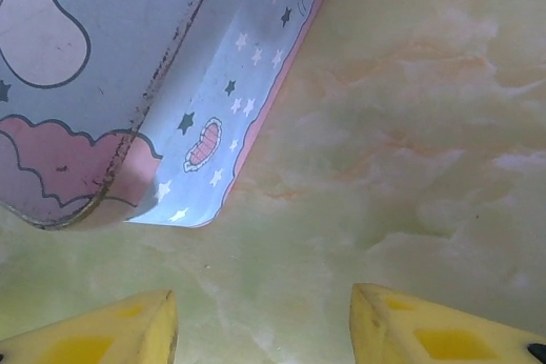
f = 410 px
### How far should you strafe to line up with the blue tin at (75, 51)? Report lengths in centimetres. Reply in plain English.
Should be 4.3 cm left.

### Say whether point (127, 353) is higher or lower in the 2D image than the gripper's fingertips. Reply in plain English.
Point (127, 353) is lower in the 2D image.

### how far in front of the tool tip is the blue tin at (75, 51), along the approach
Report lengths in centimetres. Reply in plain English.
It's 2.5 cm.

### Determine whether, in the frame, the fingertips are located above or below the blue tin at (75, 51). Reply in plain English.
In the frame, the fingertips are below the blue tin at (75, 51).

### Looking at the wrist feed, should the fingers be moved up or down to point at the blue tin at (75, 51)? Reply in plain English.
Up, in the image.

